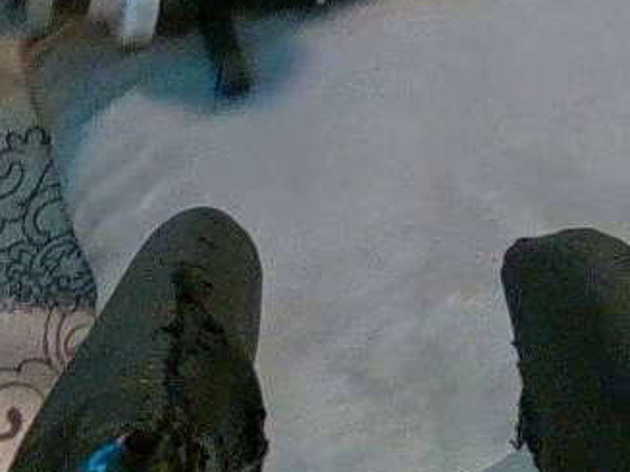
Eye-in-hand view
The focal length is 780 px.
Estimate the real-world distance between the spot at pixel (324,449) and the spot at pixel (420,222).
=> 3.1 in
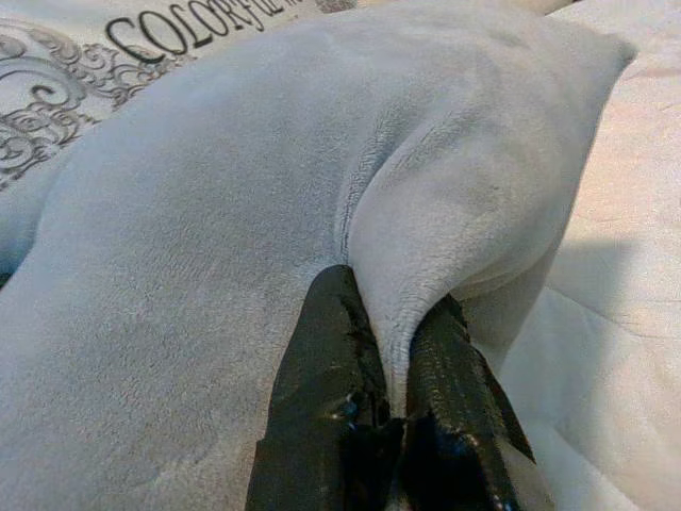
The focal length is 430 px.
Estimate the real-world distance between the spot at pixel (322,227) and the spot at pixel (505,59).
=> 3.4 in
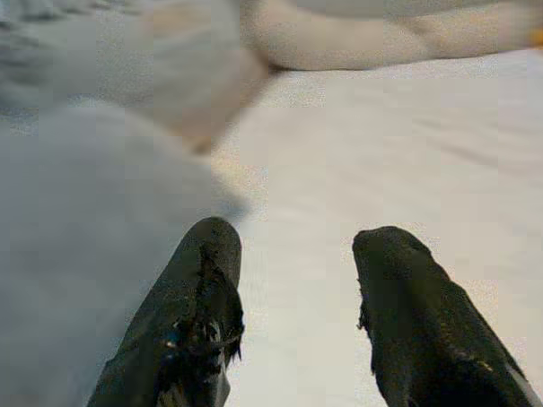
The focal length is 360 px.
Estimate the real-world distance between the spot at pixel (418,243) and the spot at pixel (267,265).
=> 13.1 in
